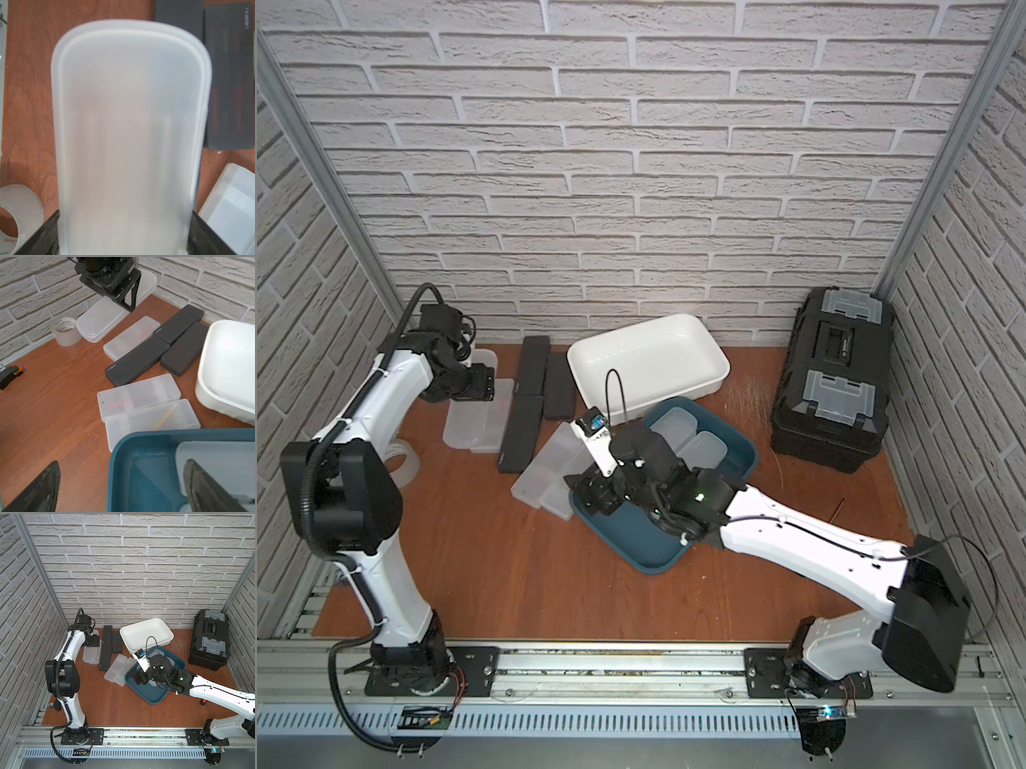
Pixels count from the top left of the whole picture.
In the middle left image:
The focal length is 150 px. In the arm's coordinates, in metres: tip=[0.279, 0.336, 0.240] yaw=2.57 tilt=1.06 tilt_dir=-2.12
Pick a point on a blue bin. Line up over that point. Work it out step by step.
Blue bin: pixel (148, 435)
Where the gripper would land: (129, 485)
Error right in the image ≈ 0.035 m
Error up in the image ≈ 0.067 m
Image right, in the arm's axes = (cos(yaw), sin(yaw)) = (cos(2.57), sin(2.57)) = (-0.841, 0.541)
Image up, in the arm's axes = (-sin(yaw), cos(yaw)) = (-0.541, -0.841)
Move = error right × image right + error up × image up = 0.035 × (-0.841, 0.541) + 0.067 × (-0.541, -0.841) = (-0.066, -0.037) m
Goal = tip + move = (0.279, 0.336) + (-0.066, -0.037) = (0.213, 0.299) m
Length of the move = √((-0.066)² + (-0.037)²) = 0.076 m
Lined up before moving (within 0.02 m)? 0.076 ≥ 0.02, so no
